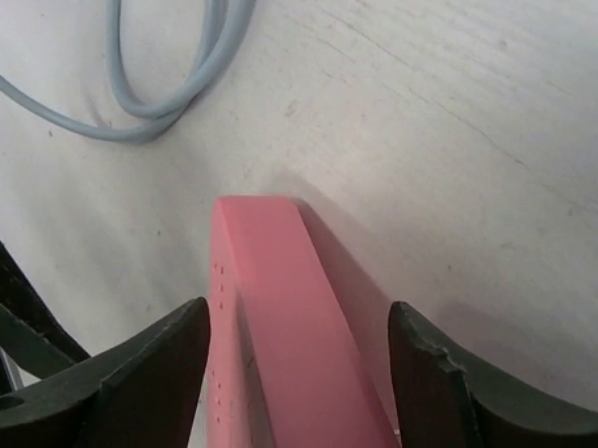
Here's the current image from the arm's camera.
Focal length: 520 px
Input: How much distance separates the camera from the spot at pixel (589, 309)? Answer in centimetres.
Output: 13.3 centimeters, roughly.
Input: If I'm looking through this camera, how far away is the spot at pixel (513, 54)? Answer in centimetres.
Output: Depth: 15.1 centimeters.
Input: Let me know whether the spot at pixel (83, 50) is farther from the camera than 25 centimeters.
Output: yes
